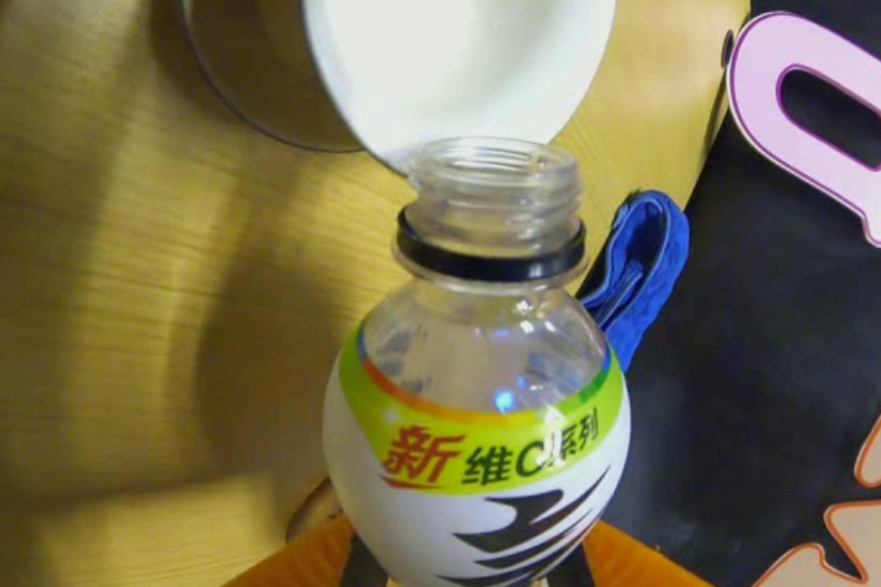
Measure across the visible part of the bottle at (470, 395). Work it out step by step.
Actual size ≈ 5.7 cm
Edge pixels: (322, 428), (619, 363)
Size in the image = √((619 - 322)² + (428 - 363)²) = 304 px
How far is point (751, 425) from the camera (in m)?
0.508
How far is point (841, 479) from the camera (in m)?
0.428
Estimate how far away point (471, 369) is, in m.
0.079
